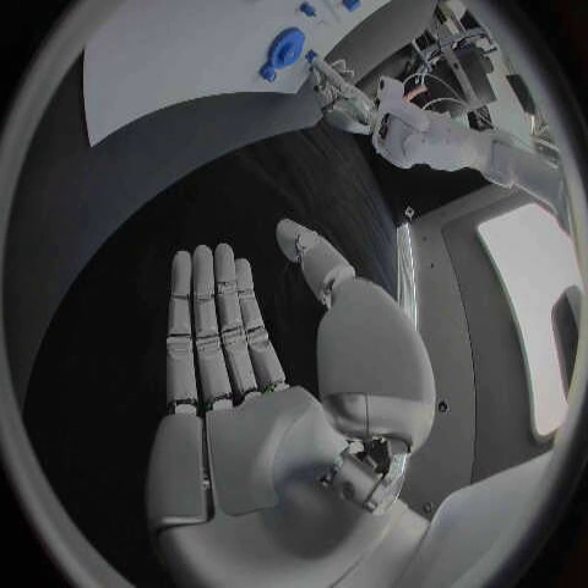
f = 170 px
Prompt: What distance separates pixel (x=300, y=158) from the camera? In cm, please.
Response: ~112.9 cm.

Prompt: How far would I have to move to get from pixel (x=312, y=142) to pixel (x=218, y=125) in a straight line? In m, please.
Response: ~1.501 m.

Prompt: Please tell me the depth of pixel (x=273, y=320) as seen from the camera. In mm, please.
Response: ~662 mm.

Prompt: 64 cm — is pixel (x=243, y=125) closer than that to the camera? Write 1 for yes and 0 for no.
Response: 1

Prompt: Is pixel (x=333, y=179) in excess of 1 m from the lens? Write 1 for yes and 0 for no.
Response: 1

